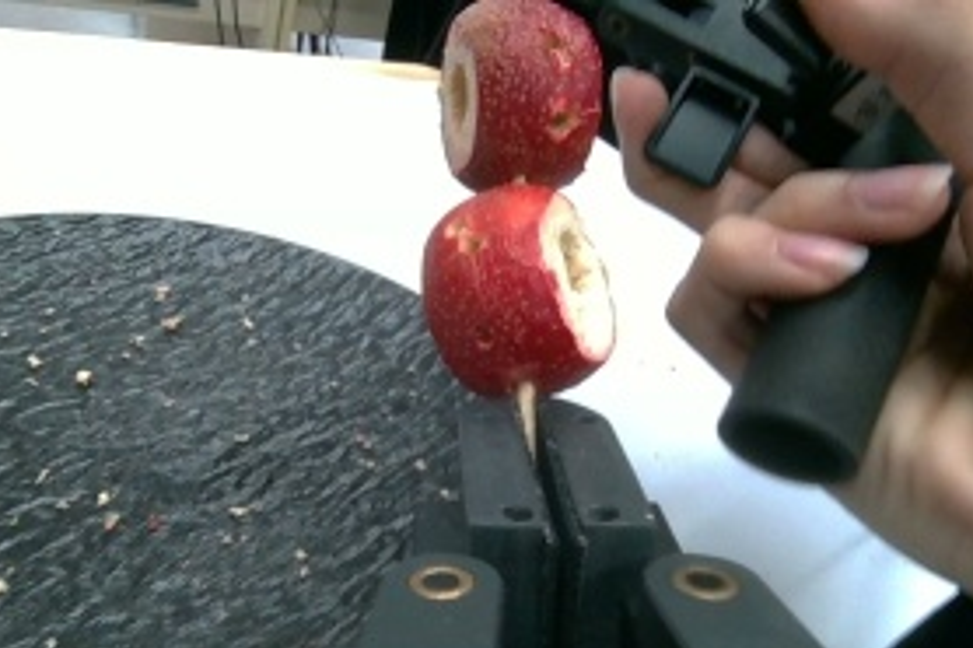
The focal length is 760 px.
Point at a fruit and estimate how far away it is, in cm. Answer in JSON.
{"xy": [523, 61], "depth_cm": 9.9}
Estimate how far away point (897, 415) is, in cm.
12.9
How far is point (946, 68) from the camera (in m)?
0.116
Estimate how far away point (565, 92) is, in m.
0.101
